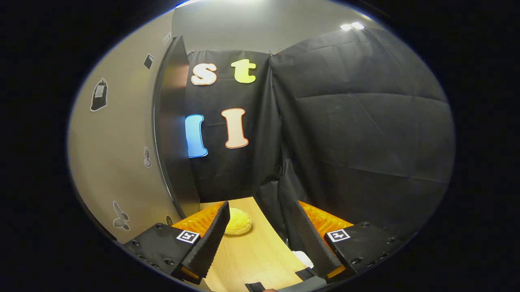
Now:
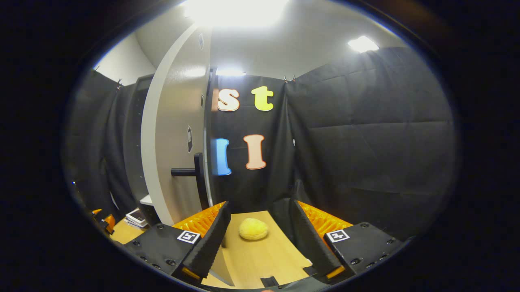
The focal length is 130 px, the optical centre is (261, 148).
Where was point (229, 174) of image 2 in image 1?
[205, 156]
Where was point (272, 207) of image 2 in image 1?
[258, 192]
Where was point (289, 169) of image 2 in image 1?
[275, 148]
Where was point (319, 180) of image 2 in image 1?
[311, 159]
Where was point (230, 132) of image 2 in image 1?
[206, 107]
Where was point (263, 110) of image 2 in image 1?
[244, 82]
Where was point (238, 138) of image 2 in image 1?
[215, 113]
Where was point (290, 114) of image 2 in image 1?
[275, 86]
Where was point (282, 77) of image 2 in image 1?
[266, 51]
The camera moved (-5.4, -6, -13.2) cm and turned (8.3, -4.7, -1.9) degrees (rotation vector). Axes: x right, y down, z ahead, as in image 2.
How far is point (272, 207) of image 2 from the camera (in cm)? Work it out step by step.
Same point in image 1: (258, 192)
Lens distortion: too large to triangulate
Depth ≈ 100.6 cm
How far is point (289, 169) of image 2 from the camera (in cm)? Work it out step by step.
Same point in image 1: (275, 148)
Lens distortion: small
Corrected for the turn = (275, 148) rotated by (-8.3, 4.7, 1.9) degrees = (286, 168)
Shift in x = 286 − 289 = -3 px, too small to triangulate
Depth ≈ 101.4 cm
